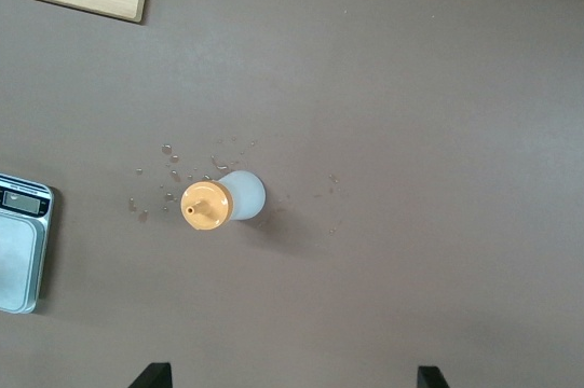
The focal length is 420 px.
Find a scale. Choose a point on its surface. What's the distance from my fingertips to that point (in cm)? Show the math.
Where the fingertips would meet: pixel (298, 374), depth ≈ 16.4 cm
Scale: pixel (14, 205), depth ≈ 60.9 cm
Forward = object depth - fingertip depth = 60.9 - 16.4 = 44.5 cm
Right of the fingertips ≈ -44.7 cm
Down from the fingertips ≈ -8.6 cm
Distance = √(forward² + right² + down²) = √(44.5² + (-44.7)² + (-8.6)²) = 63.7 cm
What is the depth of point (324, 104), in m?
0.586
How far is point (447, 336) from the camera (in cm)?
62.1
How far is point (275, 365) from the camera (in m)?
0.644
